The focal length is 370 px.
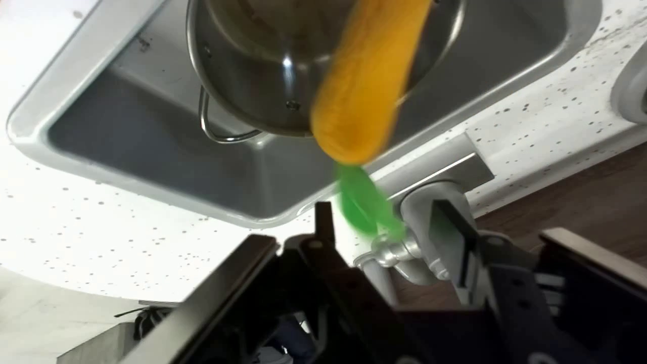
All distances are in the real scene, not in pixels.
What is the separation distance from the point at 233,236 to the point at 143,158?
4.50 inches

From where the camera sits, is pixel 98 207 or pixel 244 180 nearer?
pixel 98 207

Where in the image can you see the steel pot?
[273,113]

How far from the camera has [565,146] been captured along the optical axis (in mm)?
294

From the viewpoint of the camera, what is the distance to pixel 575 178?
350 mm

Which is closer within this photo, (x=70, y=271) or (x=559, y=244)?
(x=559, y=244)

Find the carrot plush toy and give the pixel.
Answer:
[371,81]

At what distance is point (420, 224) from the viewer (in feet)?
1.012

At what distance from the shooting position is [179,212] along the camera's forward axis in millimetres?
284

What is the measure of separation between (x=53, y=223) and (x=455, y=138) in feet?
0.948

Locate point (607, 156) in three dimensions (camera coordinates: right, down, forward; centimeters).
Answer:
(25.3, -2.4, 33.0)

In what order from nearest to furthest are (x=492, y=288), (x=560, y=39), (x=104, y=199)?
1. (x=492, y=288)
2. (x=560, y=39)
3. (x=104, y=199)

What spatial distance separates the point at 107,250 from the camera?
1.004ft

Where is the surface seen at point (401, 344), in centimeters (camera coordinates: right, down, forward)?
(1.6, 3.3, 7.5)

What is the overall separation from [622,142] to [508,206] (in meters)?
0.110

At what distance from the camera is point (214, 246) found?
34.0 centimetres

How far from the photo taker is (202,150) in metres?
0.282

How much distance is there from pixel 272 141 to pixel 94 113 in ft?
0.402

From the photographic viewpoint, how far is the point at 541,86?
23.1cm
